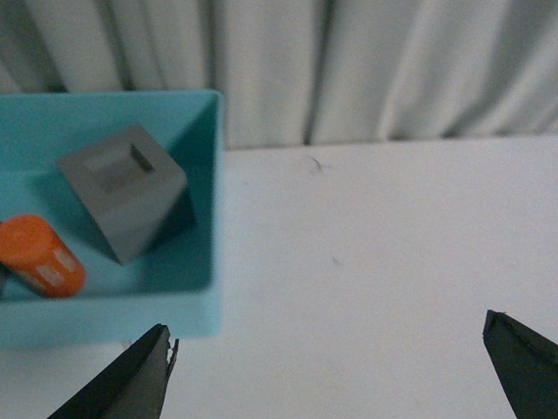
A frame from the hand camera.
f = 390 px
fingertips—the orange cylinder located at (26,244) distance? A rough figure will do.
31 cm
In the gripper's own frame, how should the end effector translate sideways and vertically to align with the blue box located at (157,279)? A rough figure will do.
13 cm left, 16 cm down
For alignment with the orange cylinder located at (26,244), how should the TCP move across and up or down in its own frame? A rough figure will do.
22 cm left, 9 cm down
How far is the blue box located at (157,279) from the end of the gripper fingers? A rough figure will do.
32 cm
